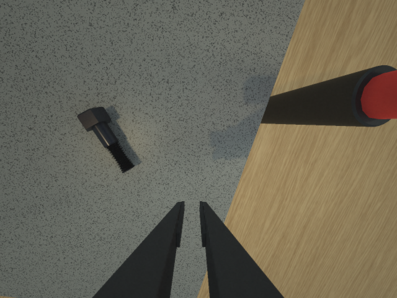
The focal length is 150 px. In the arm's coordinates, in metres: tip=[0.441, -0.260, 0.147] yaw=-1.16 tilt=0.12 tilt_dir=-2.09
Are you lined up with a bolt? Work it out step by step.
Bolt: pixel (105, 135)
Going straight down, the gripper lands at: (187, 166)
Gap right in the image ≈ -0.108 m
Gap up in the image ≈ 0.051 m
Image right, in the arm's axes = (cos(yaw), sin(yaw)) = (cos(-1.16), sin(-1.16)) = (0.399, -0.917)
Image up, in the arm's axes = (-sin(yaw), cos(yaw)) = (0.917, 0.399)
Move = gap right × image right + gap up × image up = -0.108 × (0.399, -0.917) + 0.051 × (0.917, 0.399) = (0.004, 0.119) m
Target = tip + move = (0.441, -0.260) + (0.004, 0.119) = (0.445, -0.141) m
Distance to move = √(0.004² + 0.119²) = 0.119 m
Lined up (within 0.02 m)? 0.119 ≥ 0.02, so no
